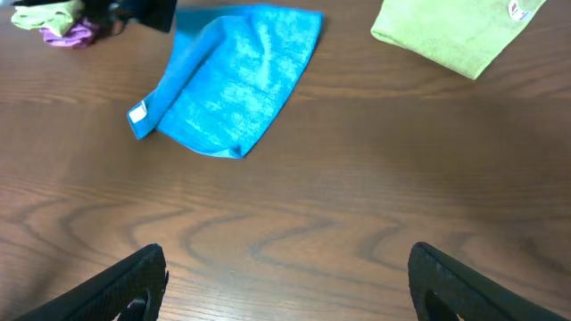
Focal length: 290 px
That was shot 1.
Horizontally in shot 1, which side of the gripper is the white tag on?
Left
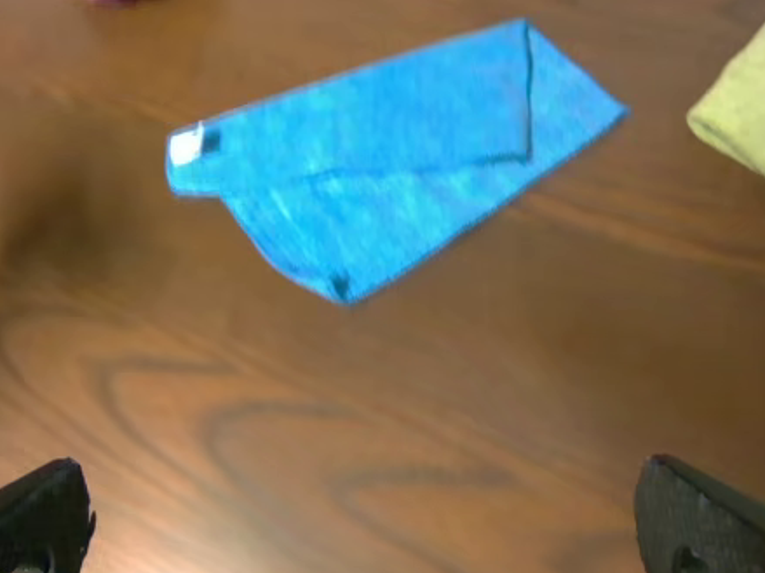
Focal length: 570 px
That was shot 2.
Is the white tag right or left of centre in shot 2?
Left
